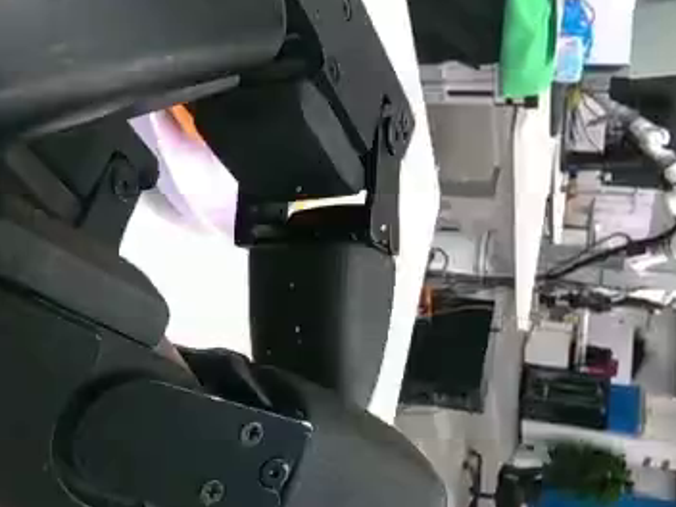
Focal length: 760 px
The point at (x=582, y=394) — depth? Give it in m. 4.77 m
Determine whether the point at (x=475, y=8) or the point at (x=463, y=438) is closer to the camera. the point at (x=475, y=8)
Work out how far the point at (x=482, y=329) is from the camera's viewpoint. Give it in m. 2.46 m
Is it more than 9 m from the camera to the point at (x=646, y=354)? True or false? false
Is it more than 0.5 m from the camera to the point at (x=225, y=198)? True or false? false
depth of the point at (x=168, y=200)
Give it in m. 0.33 m
